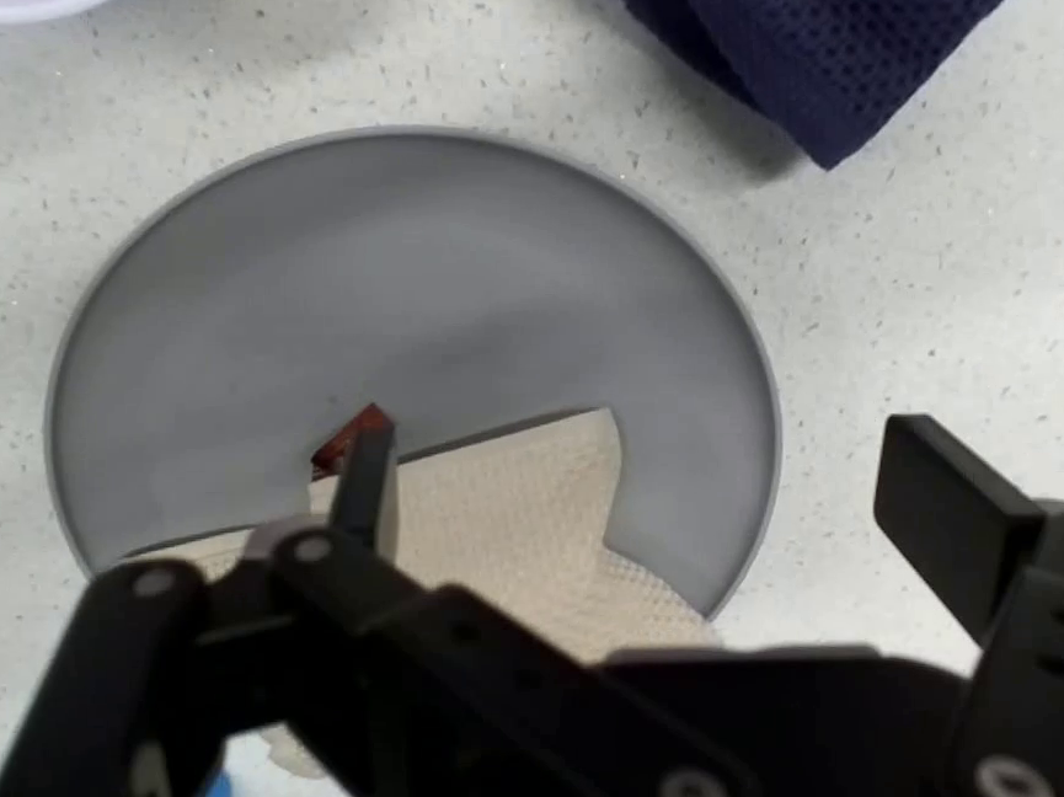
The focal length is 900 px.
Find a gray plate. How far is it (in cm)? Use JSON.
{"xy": [413, 265], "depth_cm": 30.4}
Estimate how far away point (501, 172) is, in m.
0.285
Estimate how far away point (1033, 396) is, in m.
0.338
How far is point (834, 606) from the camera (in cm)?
38.1
